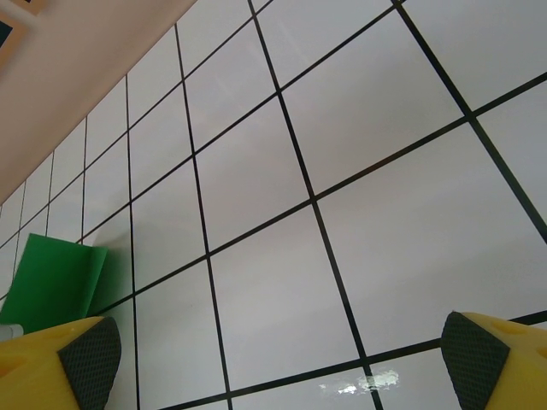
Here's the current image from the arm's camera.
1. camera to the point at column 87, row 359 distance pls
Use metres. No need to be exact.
Estimated at 0.08 m.
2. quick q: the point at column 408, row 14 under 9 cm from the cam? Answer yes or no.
no
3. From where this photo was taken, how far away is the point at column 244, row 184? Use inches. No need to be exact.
It's 10 in away.
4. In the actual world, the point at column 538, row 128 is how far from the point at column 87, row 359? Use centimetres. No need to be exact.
Looks like 20 cm.
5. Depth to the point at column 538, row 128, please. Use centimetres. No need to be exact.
16 cm or so.
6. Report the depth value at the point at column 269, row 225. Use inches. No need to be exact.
The point at column 269, row 225 sits about 9 in away.
